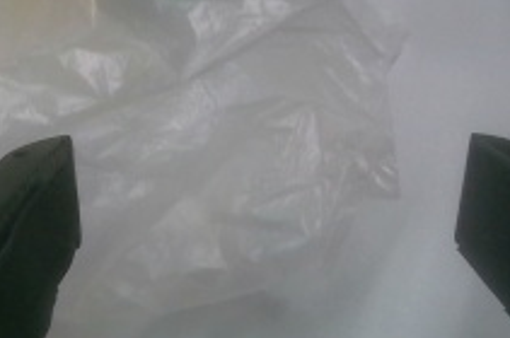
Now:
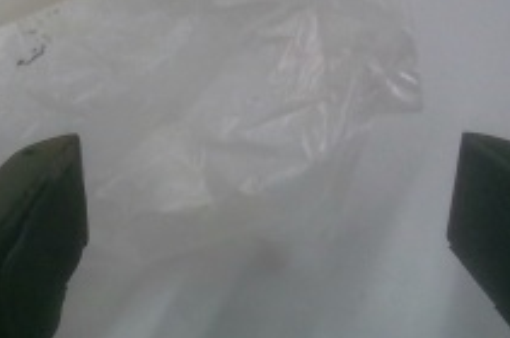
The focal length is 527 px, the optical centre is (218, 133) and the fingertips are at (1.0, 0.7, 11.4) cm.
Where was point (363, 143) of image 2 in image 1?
[351, 223]
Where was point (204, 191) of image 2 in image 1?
[219, 257]
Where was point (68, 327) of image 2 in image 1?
out of view
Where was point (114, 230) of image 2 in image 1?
[140, 285]
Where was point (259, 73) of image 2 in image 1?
[266, 158]
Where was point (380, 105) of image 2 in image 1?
[365, 192]
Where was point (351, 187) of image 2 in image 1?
[343, 257]
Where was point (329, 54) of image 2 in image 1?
[325, 147]
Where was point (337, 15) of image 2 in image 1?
[331, 114]
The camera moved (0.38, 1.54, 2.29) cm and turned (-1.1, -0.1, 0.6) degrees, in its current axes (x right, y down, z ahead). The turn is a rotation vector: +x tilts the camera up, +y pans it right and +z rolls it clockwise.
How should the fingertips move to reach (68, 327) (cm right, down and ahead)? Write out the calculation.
Match in image 1: out of view, so can't triangulate
Depth: about 14.1 cm
Right of the camera = (x - centre x) * depth / focal length = (68 - 218) * 14.1 / 527 = -4.0 cm
Down from the camera = (y - centre y) * depth / focal length = (327 - 133) * 14.1 / 527 = 5.2 cm
From the fingertips = (right, down, depth) - fingertips = (-4.0, 5.2, 14.1) - (1.0, 0.7, 11.4) = (-5.0, 4.5, 2.7) cm
Between the fingers? no
